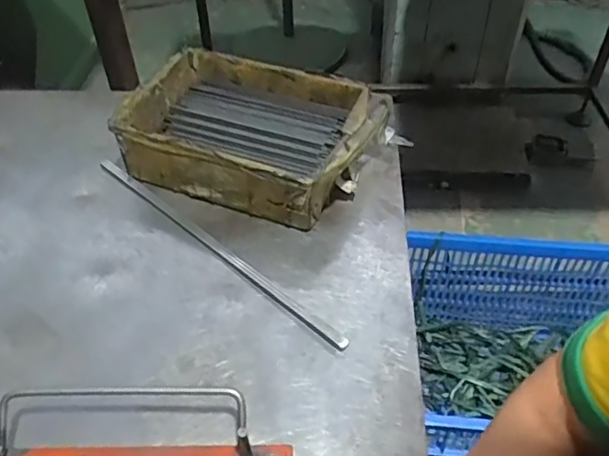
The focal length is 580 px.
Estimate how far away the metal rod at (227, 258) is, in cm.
58.6
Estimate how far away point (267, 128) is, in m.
0.610
